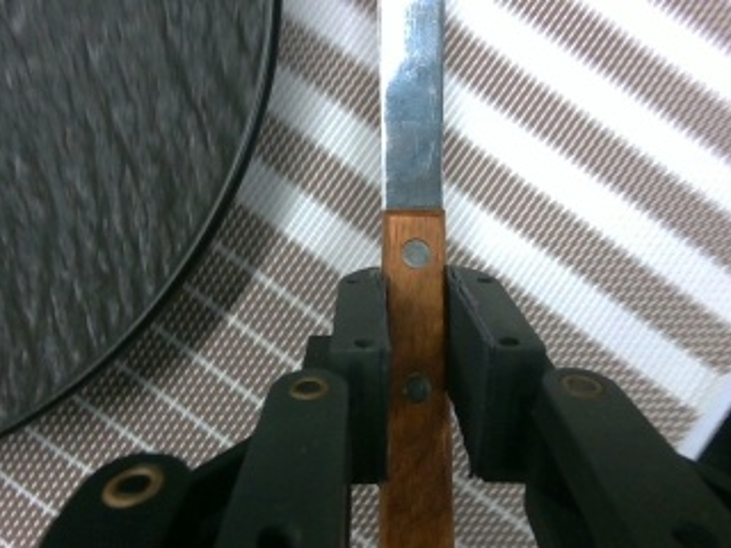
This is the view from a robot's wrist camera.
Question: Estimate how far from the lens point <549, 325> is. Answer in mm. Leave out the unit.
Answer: 118

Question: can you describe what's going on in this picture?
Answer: a black gripper is closed around the wooden handle of a flat metal utensil, with the blade pointing toward the top of the view. below it is a white and brown striped woven cloth, and a dark round item with a rough-looking surface sits on the left.

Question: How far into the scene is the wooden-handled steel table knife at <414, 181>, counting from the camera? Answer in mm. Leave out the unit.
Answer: 96

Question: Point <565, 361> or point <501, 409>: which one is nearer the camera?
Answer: point <501, 409>

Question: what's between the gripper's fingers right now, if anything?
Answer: a wooden handle with a metal blade

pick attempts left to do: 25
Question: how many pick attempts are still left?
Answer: there are 25 pick attempts left.

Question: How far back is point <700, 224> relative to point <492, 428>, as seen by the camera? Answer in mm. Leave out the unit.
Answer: 45

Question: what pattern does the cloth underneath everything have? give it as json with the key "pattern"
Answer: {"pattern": "stripes"}

